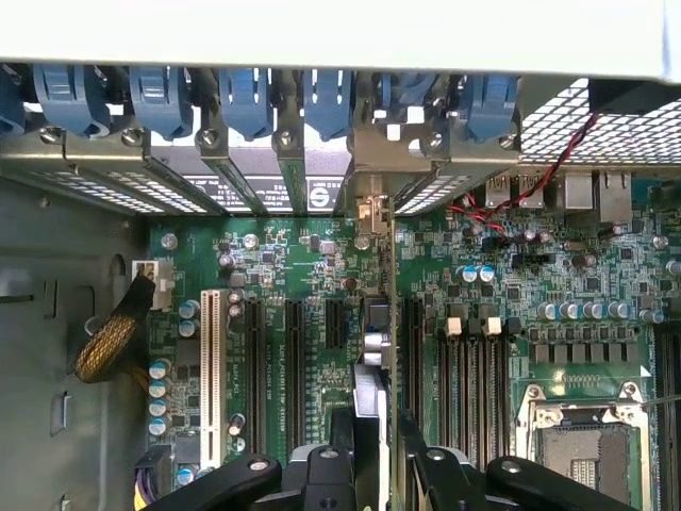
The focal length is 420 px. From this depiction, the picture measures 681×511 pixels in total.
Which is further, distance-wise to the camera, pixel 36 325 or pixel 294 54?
pixel 36 325

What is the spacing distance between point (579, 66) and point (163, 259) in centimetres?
19.9

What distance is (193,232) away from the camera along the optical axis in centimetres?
21.9

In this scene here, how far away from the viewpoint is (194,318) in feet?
0.70

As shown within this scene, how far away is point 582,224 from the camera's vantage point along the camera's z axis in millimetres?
221

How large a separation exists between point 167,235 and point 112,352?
0.274 feet

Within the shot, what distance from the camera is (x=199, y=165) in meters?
0.13

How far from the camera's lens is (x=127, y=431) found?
201mm

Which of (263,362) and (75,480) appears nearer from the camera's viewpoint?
(75,480)

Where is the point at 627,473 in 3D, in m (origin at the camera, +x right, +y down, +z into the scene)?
(0.158, 0.117, 0.227)

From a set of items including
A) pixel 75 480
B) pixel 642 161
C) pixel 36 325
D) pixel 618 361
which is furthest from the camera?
pixel 618 361

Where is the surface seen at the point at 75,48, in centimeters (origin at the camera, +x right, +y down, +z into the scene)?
(-4.4, -3.5, 6.9)

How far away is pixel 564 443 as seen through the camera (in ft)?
0.74

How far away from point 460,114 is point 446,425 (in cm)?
17.0

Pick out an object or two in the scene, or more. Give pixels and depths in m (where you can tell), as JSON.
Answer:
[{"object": "gpu", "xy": [368, 394]}, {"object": "processor socket", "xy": [579, 446], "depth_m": 0.225}, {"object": "white expansion connector", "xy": [210, 362], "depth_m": 0.205}]

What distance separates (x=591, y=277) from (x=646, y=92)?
16.8 centimetres

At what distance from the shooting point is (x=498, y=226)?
20.9cm

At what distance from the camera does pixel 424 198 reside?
16.6 centimetres
